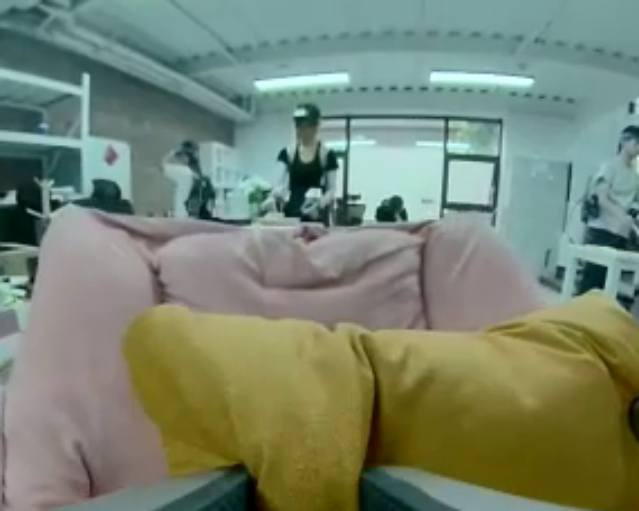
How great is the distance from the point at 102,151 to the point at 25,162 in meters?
0.67

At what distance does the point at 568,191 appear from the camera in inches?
181.67

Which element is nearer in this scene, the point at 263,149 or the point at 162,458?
the point at 162,458

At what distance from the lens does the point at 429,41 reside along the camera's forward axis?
138.07 inches

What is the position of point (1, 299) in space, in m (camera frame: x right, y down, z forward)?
(-0.775, 0.082, 0.635)

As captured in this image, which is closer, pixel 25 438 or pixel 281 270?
pixel 25 438

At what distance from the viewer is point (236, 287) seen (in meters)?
0.37

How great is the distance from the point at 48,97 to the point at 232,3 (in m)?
1.87

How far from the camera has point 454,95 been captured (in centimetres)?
494.7

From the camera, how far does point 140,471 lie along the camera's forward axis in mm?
236

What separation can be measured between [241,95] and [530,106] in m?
4.45

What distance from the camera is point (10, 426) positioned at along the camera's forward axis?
177 mm

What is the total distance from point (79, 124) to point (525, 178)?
5514 mm

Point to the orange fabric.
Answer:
(306,498)

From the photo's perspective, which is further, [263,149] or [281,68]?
[263,149]

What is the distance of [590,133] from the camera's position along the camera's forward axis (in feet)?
14.28

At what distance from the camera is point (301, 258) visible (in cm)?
41.3

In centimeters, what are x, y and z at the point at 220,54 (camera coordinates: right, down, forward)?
(-118.4, -252.6, 391.2)
